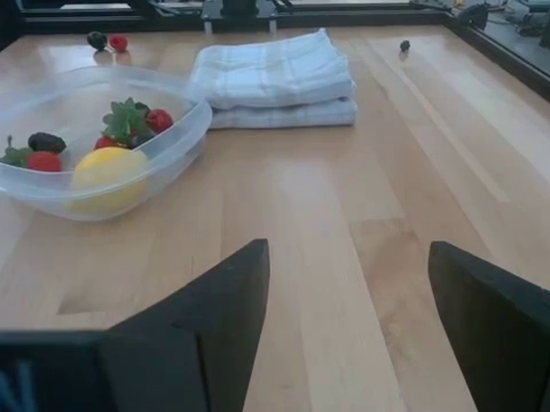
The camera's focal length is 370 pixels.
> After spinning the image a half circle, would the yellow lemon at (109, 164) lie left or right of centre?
right
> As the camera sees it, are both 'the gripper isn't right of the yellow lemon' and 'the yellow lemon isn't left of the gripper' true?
no
